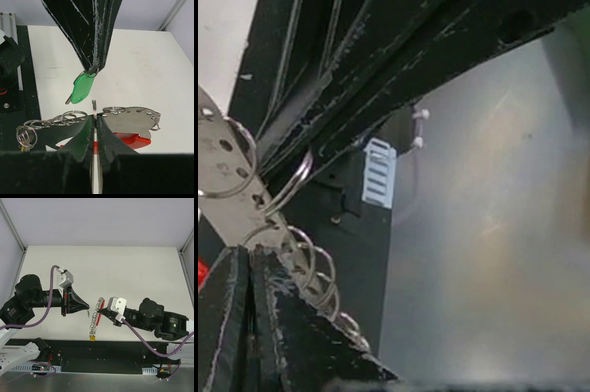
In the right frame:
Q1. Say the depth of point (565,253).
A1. 69.2 centimetres

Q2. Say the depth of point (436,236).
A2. 63.0 centimetres

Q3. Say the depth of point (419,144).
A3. 66.3 centimetres

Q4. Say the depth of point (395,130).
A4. 65.8 centimetres

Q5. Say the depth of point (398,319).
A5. 57.3 centimetres

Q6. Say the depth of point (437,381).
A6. 56.4 centimetres

